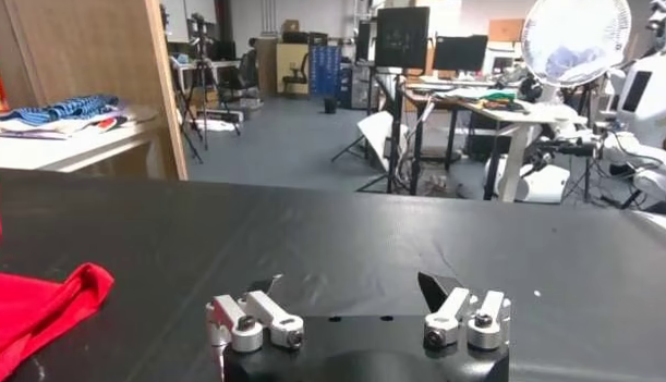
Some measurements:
**Give me the depth of the T-shirt at <34, 307>. In mm, please.**
321

**The point at <661, 248> and the T-shirt at <34, 307>: distance in mm?**
712

**Could you estimate how far the point at <323, 174> is from the camera in mm?**
3103

**Measure the straight-line distance from the point at <482, 262> to the point at <487, 148>. In mm, please.**
3579

**Which one's further back, the point at <482, 262> or the point at <137, 157>?**
point at <137, 157>

**Please report the distance between the lens and the point at <487, 148>. In mm, please.**
3674

**How much further from the lens than the point at <661, 248> is the point at <26, 158> in mm?**
331

**Could you estimate how far the point at <557, 303> is from the camera in mm?**
359

